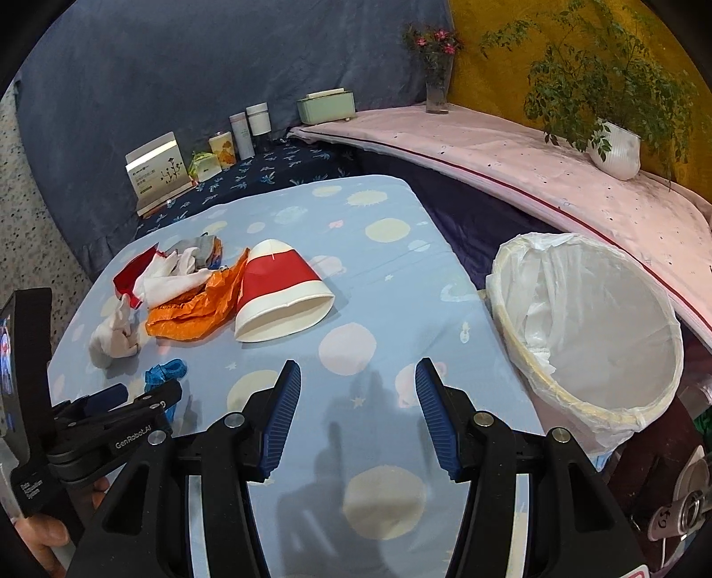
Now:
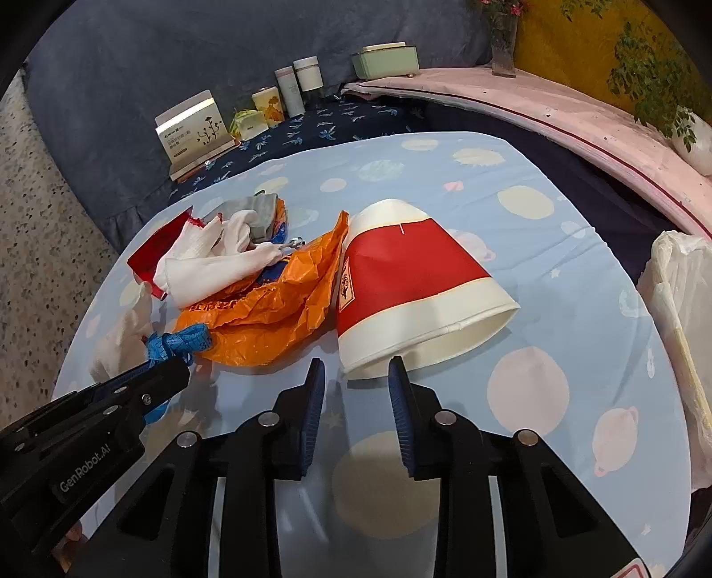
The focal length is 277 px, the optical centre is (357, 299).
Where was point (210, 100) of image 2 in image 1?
[173, 142]
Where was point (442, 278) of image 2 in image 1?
[287, 282]
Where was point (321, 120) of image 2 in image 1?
[265, 165]
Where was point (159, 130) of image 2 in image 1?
[128, 167]
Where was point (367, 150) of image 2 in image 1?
[286, 197]
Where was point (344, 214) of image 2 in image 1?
[247, 249]
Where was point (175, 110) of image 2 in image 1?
[143, 149]
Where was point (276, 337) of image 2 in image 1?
[205, 323]
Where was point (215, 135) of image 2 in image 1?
[176, 175]
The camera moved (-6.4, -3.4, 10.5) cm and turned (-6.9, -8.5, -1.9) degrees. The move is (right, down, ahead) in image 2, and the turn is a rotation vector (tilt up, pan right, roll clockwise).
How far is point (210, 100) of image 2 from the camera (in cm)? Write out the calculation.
Match in image 1: (173, 142)
Lens distortion: too large to triangulate
Depth by eye ~ 60.9 cm
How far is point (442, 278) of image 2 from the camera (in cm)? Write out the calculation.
Match in image 1: (287, 282)
Lens distortion: small
Without the rotation = (287, 282) rotated by (6.9, 8.5, 1.9) degrees = (330, 247)
Disparity in x = 330 - 442 = -112 px
Pixels from centre = 330 - 357 = -27 px
Depth = (focal length * move right - pixels from centre * move ahead) / disparity = (277 * (-6.4) - (-27) * 10.5) / (-112) = (-1772.8 - (-283.5)) / (-112) = -1489.3 / (-112) = 13.3 cm
